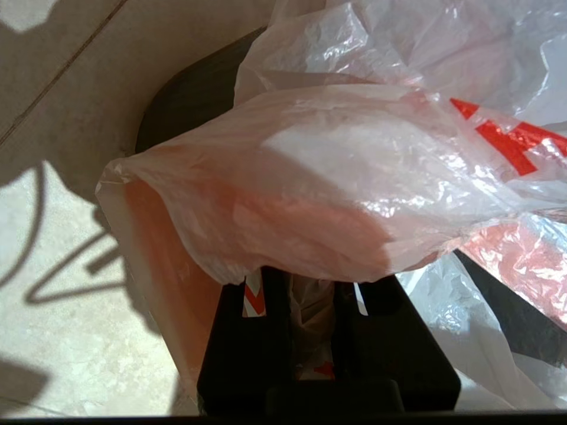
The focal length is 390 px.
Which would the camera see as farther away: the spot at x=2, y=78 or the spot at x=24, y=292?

spot at x=24, y=292

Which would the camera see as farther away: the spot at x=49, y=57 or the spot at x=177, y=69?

spot at x=177, y=69

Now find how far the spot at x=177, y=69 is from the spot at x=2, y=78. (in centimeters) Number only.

14.3

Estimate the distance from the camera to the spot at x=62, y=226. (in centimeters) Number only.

33.6

